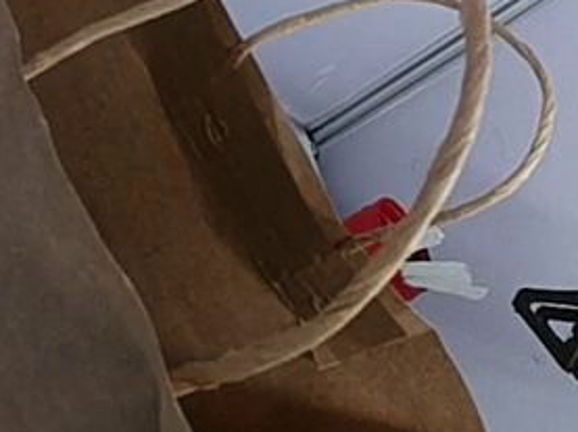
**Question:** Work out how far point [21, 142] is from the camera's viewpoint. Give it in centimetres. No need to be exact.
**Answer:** 14 cm.

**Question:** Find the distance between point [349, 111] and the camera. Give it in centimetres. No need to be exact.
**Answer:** 107 cm.

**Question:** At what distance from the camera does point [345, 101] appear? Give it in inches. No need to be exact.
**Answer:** 42 in.

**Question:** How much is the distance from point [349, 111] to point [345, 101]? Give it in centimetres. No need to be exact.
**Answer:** 2 cm.

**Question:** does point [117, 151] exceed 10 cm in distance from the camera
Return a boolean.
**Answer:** True

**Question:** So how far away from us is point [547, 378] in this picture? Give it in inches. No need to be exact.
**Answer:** 33 in.

